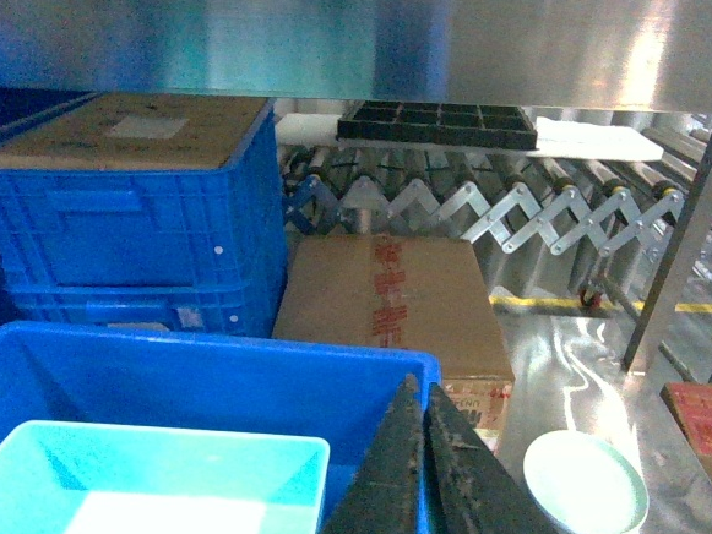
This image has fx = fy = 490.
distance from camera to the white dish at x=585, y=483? 75.5 centimeters
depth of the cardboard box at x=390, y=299 88.9 centimeters
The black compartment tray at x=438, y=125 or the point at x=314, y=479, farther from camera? The black compartment tray at x=438, y=125
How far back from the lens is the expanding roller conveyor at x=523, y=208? 108.2 centimeters
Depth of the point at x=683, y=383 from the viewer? 102.2 centimeters
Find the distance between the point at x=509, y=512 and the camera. 6.4 centimeters
